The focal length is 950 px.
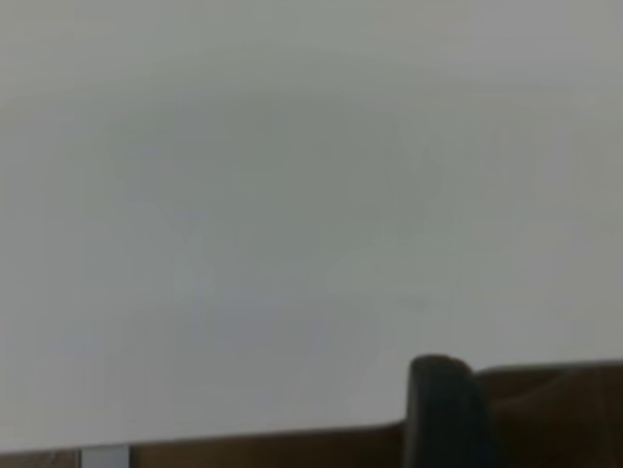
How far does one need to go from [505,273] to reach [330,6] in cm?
18.0

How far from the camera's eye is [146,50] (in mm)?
531

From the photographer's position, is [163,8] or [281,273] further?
[163,8]

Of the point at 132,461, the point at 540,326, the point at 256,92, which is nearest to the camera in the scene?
the point at 540,326

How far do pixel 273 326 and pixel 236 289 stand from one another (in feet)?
0.091

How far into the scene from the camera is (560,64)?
1.748 feet

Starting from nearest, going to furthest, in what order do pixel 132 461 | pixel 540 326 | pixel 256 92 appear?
pixel 540 326 < pixel 256 92 < pixel 132 461

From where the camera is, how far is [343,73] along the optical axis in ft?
1.735

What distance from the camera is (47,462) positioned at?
126.9 cm

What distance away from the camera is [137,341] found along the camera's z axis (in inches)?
19.10

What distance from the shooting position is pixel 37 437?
471 millimetres

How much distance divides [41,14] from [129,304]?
0.178m

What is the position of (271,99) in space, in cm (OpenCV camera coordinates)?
(-2.2, -7.5, 52.4)

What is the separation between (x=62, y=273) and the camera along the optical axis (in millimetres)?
494

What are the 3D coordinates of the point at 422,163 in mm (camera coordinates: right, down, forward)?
(60, -38, 515)

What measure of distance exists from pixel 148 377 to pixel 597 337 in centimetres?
22.9

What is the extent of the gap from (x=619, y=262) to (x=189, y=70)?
0.253m

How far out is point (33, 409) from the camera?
0.475 metres

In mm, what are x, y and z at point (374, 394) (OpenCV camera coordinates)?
(31, 81, 481)

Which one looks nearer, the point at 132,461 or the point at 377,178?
the point at 377,178

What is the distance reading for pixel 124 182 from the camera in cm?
50.9

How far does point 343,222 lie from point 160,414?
0.137 metres
